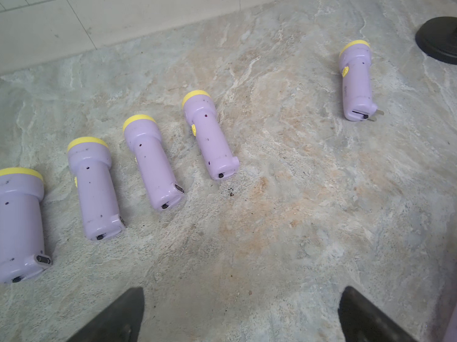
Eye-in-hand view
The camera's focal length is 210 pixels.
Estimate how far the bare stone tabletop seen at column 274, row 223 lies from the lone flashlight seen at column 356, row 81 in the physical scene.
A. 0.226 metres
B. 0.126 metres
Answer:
A. 0.226 metres
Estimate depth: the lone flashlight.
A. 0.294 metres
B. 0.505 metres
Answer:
A. 0.294 metres
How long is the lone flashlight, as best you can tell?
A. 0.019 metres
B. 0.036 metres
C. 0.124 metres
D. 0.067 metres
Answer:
C. 0.124 metres
